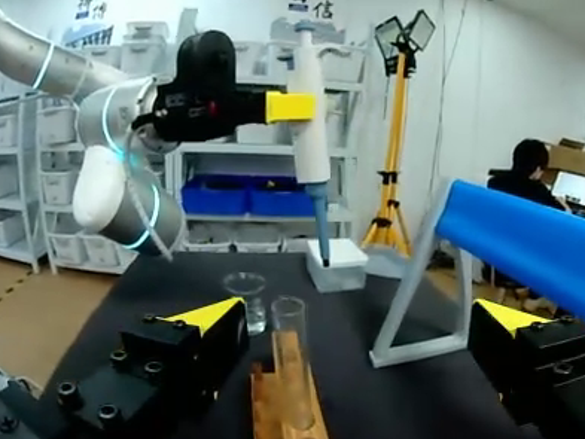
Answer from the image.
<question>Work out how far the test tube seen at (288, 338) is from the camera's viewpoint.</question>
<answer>7.6 inches</answer>
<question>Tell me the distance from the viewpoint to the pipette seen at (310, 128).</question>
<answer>10.4 inches</answer>
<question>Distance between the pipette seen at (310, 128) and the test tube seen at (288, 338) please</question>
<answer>6.7 inches</answer>
